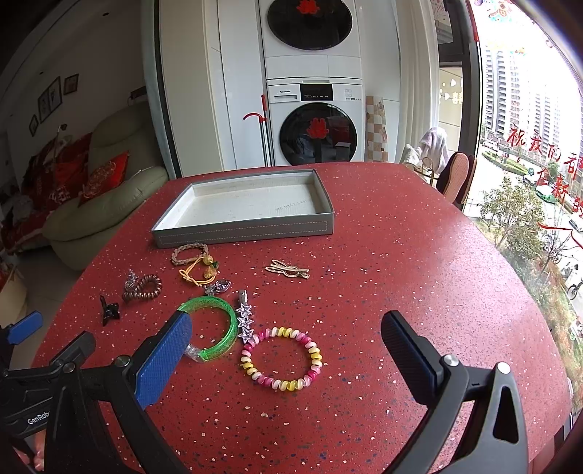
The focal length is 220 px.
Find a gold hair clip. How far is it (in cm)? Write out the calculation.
Position in the image: (288, 270)
Endpoints: (270, 264), (309, 276)
Size in the image = sqrt((309 - 270)^2 + (276 - 264)^2) = 41 px
Real size: about 5.3 cm
Depth = focal length * real size / size in the image = 220 * 5.3 / 41 = 28.4 cm
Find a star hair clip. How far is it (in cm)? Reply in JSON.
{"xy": [245, 319], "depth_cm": 21.6}
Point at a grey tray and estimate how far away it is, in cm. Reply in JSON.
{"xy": [244, 229], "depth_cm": 32.4}
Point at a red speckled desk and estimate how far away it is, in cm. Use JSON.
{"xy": [419, 255], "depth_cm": 27.8}
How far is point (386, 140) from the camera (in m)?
1.321
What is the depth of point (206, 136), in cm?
103.6
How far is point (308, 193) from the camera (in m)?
0.453
